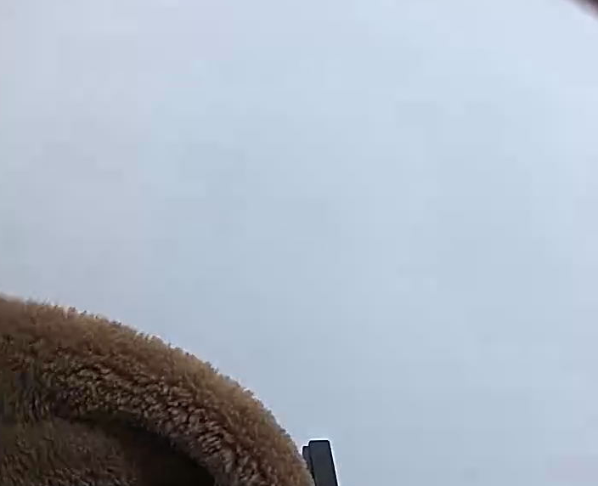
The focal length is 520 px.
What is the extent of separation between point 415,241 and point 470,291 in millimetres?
111

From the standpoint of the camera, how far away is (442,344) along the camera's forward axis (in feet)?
2.394

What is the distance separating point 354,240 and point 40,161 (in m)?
0.474

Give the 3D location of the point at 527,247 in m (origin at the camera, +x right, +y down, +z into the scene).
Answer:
(0.358, 0.000, 0.775)

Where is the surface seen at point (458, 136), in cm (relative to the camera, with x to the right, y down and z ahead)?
(25.0, -17.2, 79.5)

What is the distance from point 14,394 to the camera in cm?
7.5

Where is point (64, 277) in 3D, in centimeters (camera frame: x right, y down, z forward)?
(-32.5, 4.2, 67.9)

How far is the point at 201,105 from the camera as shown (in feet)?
2.466

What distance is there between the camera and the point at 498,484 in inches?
27.54

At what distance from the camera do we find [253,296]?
27.90 inches

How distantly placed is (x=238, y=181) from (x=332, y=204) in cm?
13.7

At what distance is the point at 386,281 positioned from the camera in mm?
737

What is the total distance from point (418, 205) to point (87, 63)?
54.9 cm

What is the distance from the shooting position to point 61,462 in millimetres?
80

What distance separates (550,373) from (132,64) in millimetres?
804

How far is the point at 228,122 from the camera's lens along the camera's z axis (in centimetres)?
75.2

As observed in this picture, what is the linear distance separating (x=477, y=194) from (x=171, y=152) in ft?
1.514

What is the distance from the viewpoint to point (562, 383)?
741mm
